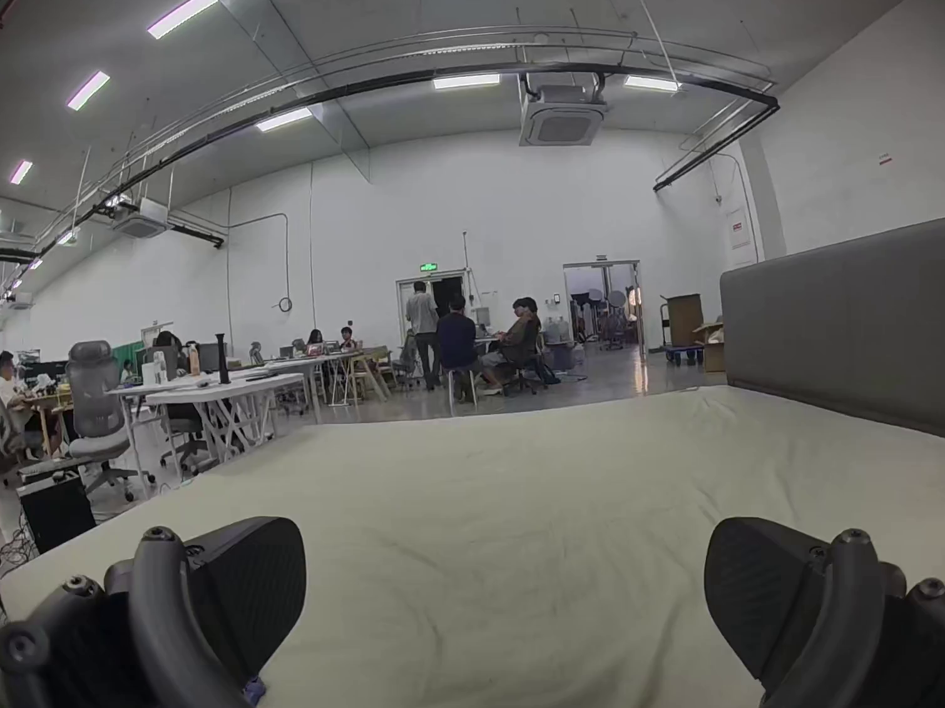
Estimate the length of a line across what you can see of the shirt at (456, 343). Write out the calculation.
True size: about 66.1 cm
Opposite edges: (455, 312), (457, 367)
Apparent size = sqrt((457 - 455)^2 + (367 - 312)^2) = 55 px
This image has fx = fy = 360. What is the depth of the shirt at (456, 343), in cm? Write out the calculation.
Distance = focal length * true size / apparent size = 360 * 66.1 / 55 = 432.7 cm
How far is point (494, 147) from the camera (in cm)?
696.8
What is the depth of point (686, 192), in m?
7.09
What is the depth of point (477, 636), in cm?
31.7
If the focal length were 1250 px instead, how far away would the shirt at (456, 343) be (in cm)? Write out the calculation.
Distance = focal length * true size / apparent size = 1250 * 66.1 / 55 = 1502.3 cm
